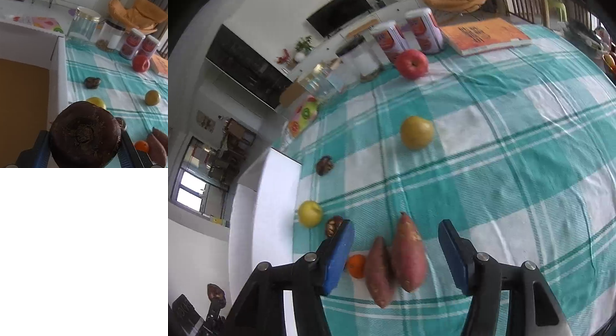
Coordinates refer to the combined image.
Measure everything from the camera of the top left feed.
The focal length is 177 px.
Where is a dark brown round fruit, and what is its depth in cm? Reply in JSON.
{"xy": [84, 137], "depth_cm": 10.6}
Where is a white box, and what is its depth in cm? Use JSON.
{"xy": [59, 77], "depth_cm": 29.1}
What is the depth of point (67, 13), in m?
2.517
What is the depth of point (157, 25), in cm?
255.0
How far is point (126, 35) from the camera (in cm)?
67.2
